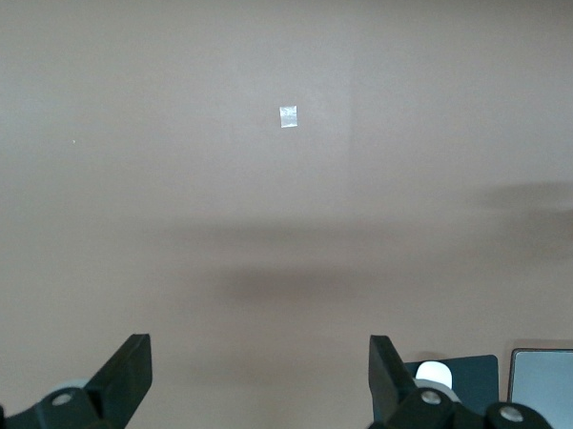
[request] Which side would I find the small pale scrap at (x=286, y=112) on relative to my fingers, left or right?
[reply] Right.
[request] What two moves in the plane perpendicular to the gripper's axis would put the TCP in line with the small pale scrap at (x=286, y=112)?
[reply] Right: 1.3 centimeters; up: 16.5 centimeters.
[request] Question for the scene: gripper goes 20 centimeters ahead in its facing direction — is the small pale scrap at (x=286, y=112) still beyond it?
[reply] Yes.
